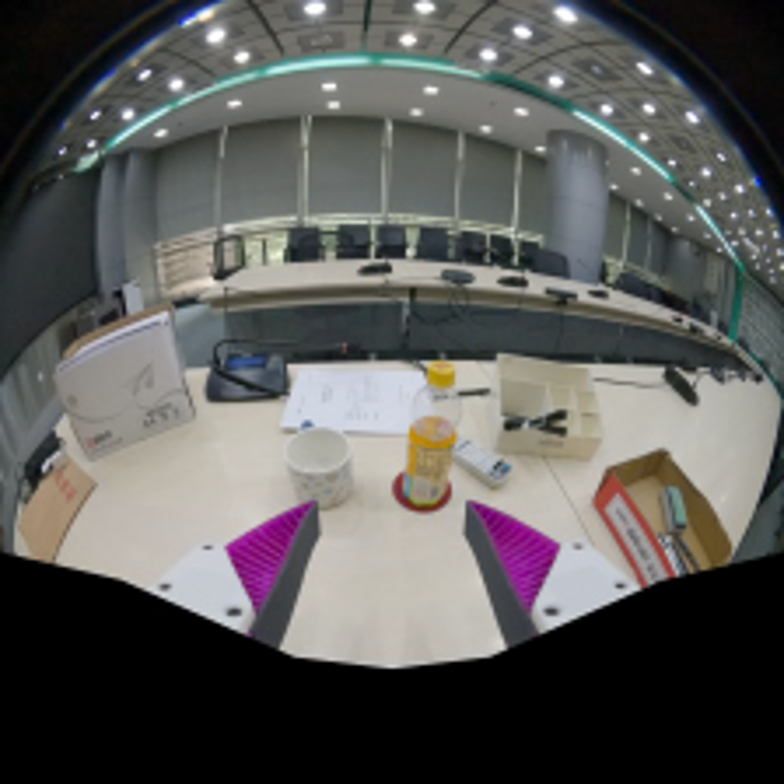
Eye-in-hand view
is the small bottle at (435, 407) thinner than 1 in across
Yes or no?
no
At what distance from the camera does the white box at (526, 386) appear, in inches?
~21.7 in
